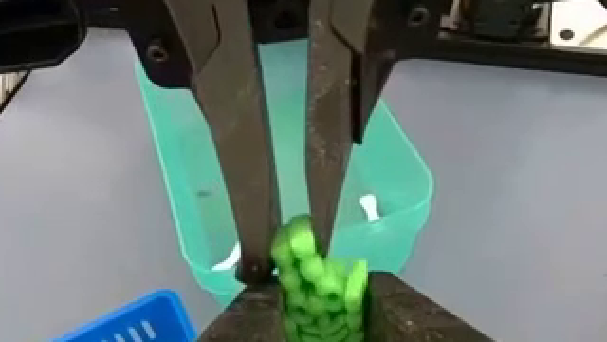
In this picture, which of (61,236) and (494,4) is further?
(494,4)

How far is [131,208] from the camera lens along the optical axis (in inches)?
15.59

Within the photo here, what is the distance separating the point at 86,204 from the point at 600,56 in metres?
0.356

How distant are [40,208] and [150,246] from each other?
0.090 metres

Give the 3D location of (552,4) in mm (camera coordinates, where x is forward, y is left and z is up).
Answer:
(449, -173, 115)

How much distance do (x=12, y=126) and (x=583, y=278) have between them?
40.4 cm

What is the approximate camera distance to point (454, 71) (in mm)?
454

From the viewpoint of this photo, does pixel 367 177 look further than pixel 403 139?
Yes

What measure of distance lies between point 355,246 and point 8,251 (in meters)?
0.229

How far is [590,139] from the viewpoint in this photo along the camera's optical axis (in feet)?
1.309

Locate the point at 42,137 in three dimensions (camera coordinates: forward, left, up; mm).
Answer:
(448, 195, 25)

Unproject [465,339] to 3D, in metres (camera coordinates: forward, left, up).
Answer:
(0.078, -0.020, -0.021)

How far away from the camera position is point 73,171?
0.422 meters

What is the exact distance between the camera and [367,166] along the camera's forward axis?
391 mm

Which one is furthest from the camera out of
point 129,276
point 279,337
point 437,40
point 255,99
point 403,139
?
point 437,40

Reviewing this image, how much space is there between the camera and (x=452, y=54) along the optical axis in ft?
1.497

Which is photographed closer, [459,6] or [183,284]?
[183,284]

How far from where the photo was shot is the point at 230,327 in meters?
0.080

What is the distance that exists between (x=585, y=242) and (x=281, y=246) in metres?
0.295

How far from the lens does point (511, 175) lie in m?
0.386

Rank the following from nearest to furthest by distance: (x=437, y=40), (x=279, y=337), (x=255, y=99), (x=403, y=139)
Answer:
(x=279, y=337) → (x=255, y=99) → (x=403, y=139) → (x=437, y=40)

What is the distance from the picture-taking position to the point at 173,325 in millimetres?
284

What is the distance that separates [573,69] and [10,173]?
1.314 ft
